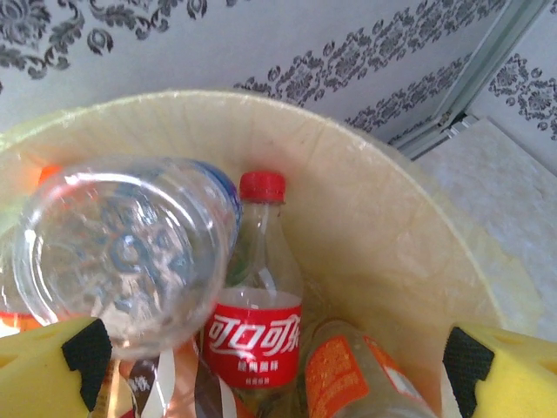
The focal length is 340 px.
Say the depth of the surface at (393, 33).
Answer: about 34.7 centimetres
What's the z-distance of the surface at (97, 113) from the camera?
Answer: about 17.7 centimetres
In this image, is the surface at (255, 23) over 40 centimetres away from the camera?
Answer: no
Compare the surface at (168, 273) with the surface at (440, 52): which one is closer to the camera?
Answer: the surface at (168, 273)
Need the farther of the surface at (478, 285) and the surface at (76, 34) from the camera.
Answer: the surface at (76, 34)
